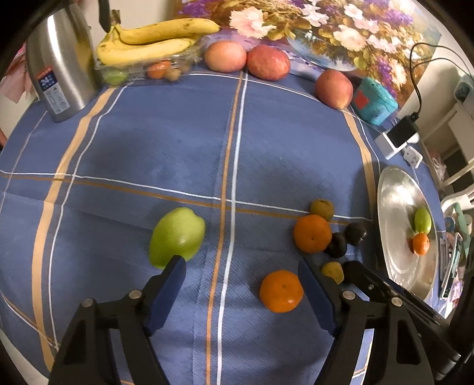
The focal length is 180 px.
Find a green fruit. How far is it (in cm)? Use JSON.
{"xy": [178, 234], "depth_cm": 12.7}
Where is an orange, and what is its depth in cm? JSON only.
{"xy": [280, 289], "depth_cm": 13.0}
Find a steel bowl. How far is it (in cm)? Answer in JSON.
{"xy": [390, 197], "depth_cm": 23.0}
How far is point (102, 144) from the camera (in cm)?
17.1
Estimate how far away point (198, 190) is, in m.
0.174
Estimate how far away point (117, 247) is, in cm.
14.1
